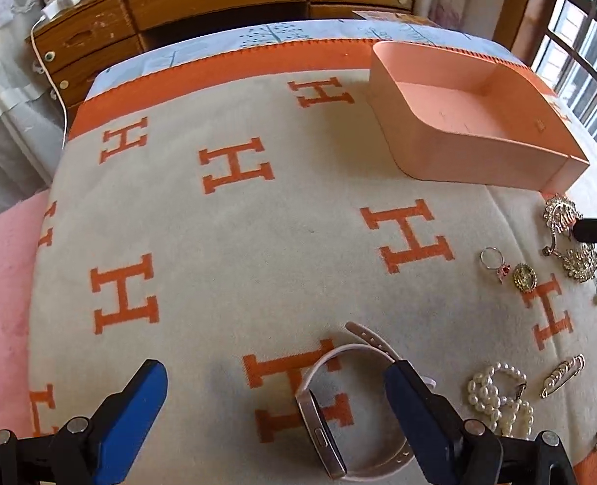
Operator: How far does the spot at 74,125 sit from the spot at 37,412?
A. 0.281 metres
B. 0.189 metres
Robot: A
Operator: Is the separation between the spot at 476,338 and the camera under 0.07 metres?
A. Yes
B. No
Robot: B
Operator: Compared with the spot at 311,338, is the spot at 74,125 farther from the camera?
A. No
B. Yes
Robot: B
Operator: how far away is the spot at 476,338 from the spot at 379,304
A. 0.030 metres
B. 0.015 metres
C. 0.062 metres
Robot: C
